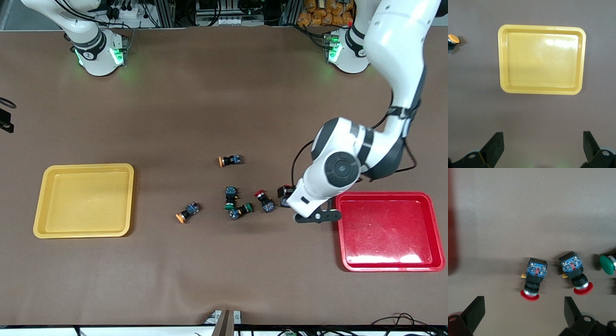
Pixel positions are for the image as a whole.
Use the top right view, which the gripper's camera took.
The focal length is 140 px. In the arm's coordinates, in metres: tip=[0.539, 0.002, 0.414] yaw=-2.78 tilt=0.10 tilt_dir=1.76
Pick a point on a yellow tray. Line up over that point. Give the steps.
Yellow tray: at (541, 59)
Spot straight below the gripper: (550, 77)
Gap right in the picture: about -0.037 m
Gap up in the picture: about 0.075 m
Picture right, in the arm's axes = (cos(yaw), sin(yaw)) = (cos(-2.78), sin(-2.78)) = (-0.935, -0.354)
Picture up, in the arm's axes = (-sin(yaw), cos(yaw)) = (0.354, -0.935)
Move = gap right * picture right + gap up * picture up = -0.037 * (-0.935, -0.354) + 0.075 * (0.354, -0.935) = (0.061, -0.057) m
Goal = tip + move = (0.539, 0.002) + (0.061, -0.057) = (0.600, -0.055) m
Distance to move = sqrt(0.061^2 + (-0.057)^2) = 0.083 m
Lined up to begin with (within 0.02 m)? 0.083 >= 0.02, so no
